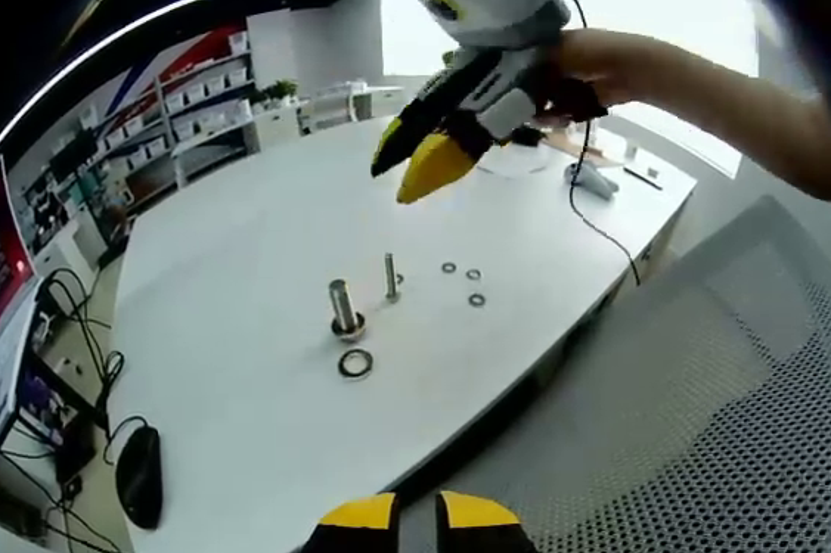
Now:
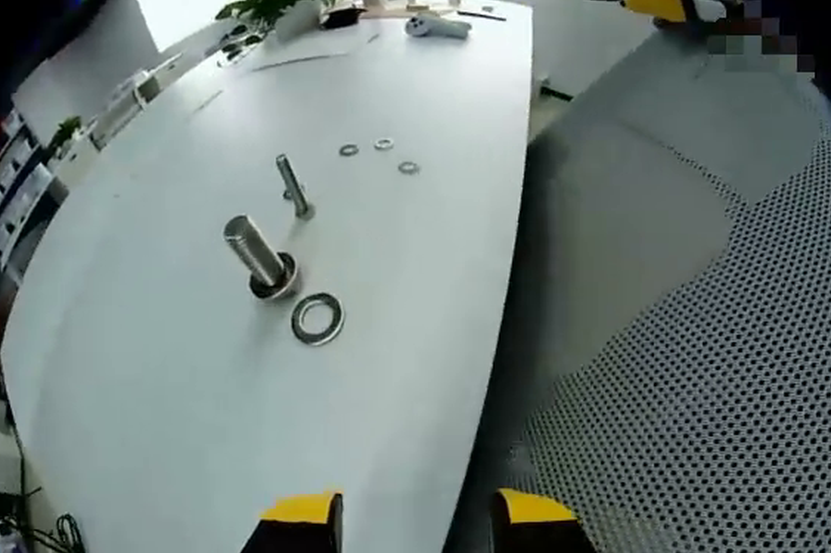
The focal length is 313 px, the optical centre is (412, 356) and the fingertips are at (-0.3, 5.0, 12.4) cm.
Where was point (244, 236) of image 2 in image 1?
[339, 293]
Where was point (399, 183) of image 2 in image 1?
[464, 308]
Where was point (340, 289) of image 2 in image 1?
[380, 356]
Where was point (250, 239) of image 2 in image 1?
[342, 297]
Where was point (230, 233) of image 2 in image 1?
[332, 287]
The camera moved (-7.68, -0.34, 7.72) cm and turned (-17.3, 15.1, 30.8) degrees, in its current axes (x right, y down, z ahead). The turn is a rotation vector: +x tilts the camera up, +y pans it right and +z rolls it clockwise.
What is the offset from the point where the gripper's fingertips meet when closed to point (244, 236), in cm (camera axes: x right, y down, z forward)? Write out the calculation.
Same point in image 1: (339, 293)
Lens distortion: too large to triangulate
Estimated depth ≈ 14.1 cm
Right of the camera ≈ -9.0 cm
Down from the camera ≈ -6.4 cm
From the fingertips = (right, down, depth) - fingertips = (-9.0, -6.4, 14.1) - (-0.3, 5.0, 12.4) = (-8.7, -11.4, 1.7) cm
Between the fingers? no
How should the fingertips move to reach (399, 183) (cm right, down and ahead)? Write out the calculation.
Same point in image 1: (464, 308)
Lens distortion: large, but it mostly cancels out here
Without the rotation = (464, 308) rotated by (17.3, -15.1, -30.8) degrees = (323, 207)
Disparity in x = 323 - 399 = -76 px
Pixels from centre = 323 - 412 = -89 px
Depth = (focal length · move right - pixels from centre · move ahead) / disparity = (313 · (-7.68) - (-89) · 7.72) / (-76) = (-2403.84 - (-687.08)) / (-76) = -1716.76 / (-76) = 22.6 cm
Right of the camera ≈ -1.1 cm
Down from the camera ≈ -14.1 cm
From the fingertips = (right, down, depth) - fingertips = (-1.1, -14.1, 22.6) - (-0.3, 5.0, 12.4) = (-0.8, -19.1, 10.2) cm
Between the fingers? no
